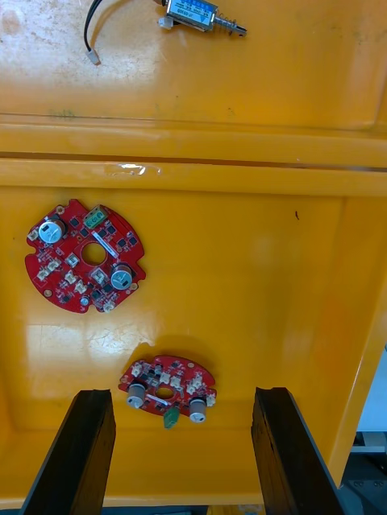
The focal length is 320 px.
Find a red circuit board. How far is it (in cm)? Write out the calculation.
Location: (124, 244)
Opposite edges: (47, 214), (121, 301)
Span in pixels = √((121 - 47)² + (301 - 214)²) = 114 px
Actual span ≈ 9.2 cm
Depth = focal length × actual span / span in pixels = 320 × 9.2 / 114 = 25.8 cm
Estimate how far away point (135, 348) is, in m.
0.301
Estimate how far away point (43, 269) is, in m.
0.252
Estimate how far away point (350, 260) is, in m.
0.252
